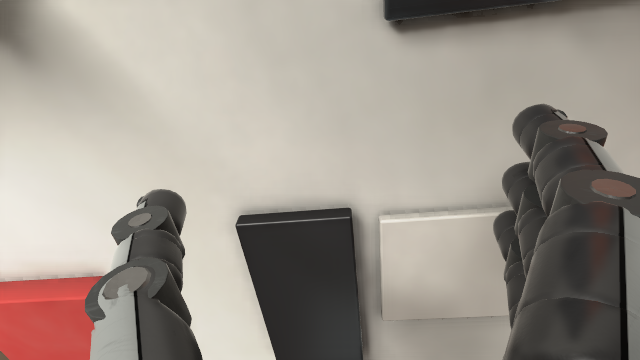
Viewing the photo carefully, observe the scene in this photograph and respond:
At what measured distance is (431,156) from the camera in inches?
7.50

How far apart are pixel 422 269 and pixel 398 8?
0.543ft

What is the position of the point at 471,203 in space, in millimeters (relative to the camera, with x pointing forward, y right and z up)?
(206, 97, -15)

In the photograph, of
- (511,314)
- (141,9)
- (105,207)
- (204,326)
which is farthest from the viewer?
(204,326)

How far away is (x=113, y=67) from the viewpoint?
0.562 feet

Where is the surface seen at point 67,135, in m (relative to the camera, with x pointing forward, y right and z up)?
(0.192, -0.151, 0.027)

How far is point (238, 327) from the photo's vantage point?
0.278 m

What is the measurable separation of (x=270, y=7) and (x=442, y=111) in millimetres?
104

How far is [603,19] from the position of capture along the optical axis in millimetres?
152

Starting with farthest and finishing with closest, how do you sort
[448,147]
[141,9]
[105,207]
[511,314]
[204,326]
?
[204,326], [105,207], [448,147], [141,9], [511,314]

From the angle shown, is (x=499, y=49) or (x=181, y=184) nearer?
(x=499, y=49)

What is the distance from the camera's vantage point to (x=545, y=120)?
10.2 centimetres

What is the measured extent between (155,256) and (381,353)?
0.254 metres

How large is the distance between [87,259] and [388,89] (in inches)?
9.80

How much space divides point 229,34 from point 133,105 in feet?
0.230

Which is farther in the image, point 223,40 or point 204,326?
point 204,326

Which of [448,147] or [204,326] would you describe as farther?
[204,326]

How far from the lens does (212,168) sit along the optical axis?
20.0cm

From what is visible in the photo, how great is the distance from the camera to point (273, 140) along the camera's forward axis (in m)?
0.189

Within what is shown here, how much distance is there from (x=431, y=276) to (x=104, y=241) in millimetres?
237

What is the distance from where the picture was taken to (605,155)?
3.12 inches

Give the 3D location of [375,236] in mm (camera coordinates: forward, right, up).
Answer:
(222, 38, -39)

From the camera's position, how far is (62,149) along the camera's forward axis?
19.7 cm
